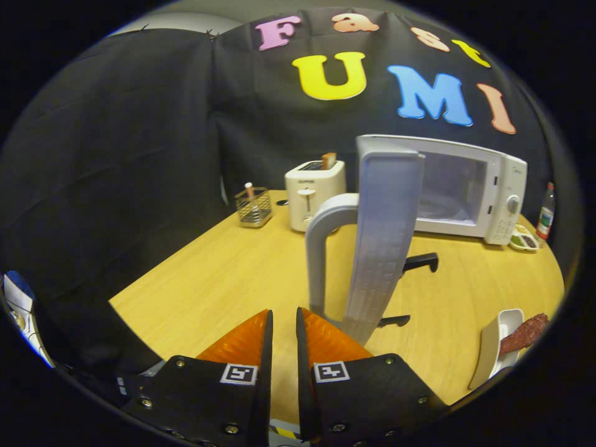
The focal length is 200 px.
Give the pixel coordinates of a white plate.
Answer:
[493, 347]

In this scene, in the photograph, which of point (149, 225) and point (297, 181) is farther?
point (149, 225)

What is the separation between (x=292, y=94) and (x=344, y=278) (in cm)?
83.2

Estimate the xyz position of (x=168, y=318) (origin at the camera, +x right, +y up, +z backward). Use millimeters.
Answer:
(-223, -189, -263)

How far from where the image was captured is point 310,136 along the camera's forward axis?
0.782 metres

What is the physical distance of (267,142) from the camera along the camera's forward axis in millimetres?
848

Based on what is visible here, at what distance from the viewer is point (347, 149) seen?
0.763m

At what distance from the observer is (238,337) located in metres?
0.094

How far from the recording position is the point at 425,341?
0.606 ft

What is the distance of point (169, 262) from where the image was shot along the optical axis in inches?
17.38

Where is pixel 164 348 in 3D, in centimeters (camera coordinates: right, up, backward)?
(-19.9, -21.6, -19.9)

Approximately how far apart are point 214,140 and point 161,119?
320 mm

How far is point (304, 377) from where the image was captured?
63mm

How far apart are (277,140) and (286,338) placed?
0.850 metres

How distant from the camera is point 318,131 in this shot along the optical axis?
0.760 metres

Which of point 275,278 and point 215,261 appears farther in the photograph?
point 215,261

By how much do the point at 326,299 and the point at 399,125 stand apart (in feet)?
2.500

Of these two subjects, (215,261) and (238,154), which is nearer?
(215,261)

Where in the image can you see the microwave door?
(384,242)
